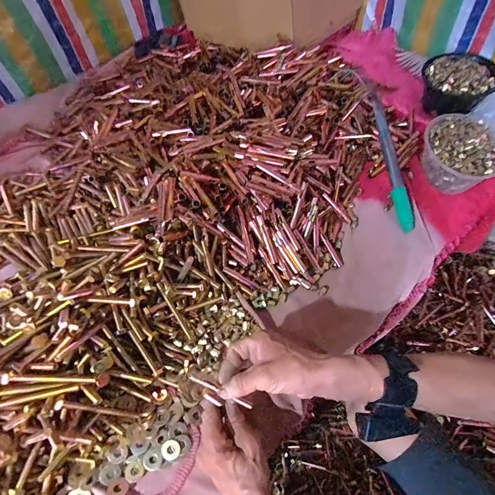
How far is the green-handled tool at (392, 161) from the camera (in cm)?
61.3
